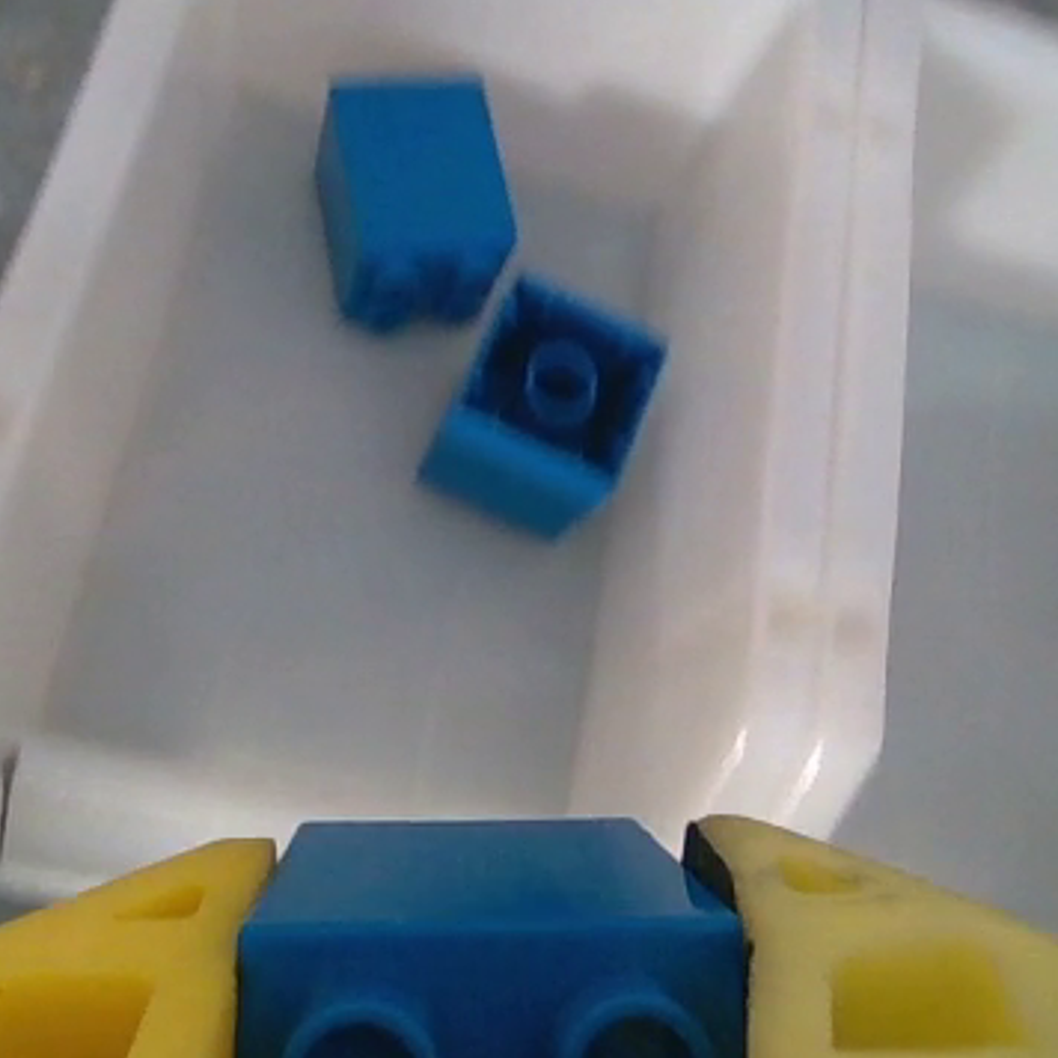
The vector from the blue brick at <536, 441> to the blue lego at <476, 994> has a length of 15.5 cm.
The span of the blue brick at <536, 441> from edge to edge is 3.2 cm.
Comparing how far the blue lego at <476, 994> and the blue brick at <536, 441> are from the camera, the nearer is the blue lego.
